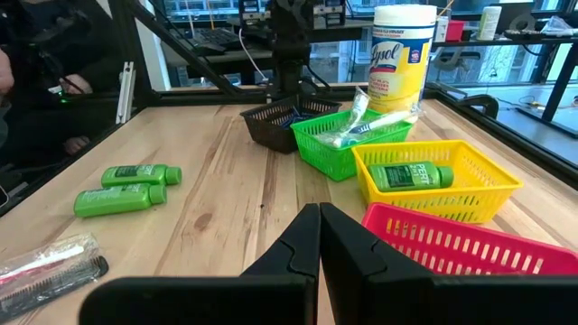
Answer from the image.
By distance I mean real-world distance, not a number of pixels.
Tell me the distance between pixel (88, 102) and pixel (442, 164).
I'd say 83.8 cm.
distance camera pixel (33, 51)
Pixel (33, 51) sits about 70.9 cm away.
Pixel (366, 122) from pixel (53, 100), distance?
Looks like 81.7 cm.
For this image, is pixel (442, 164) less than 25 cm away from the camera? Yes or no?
No.
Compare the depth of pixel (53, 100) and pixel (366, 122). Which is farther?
Pixel (53, 100) is farther.
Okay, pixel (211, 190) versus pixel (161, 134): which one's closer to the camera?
Pixel (211, 190) is in front.
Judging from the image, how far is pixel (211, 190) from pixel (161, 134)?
My estimate is 26.2 cm.
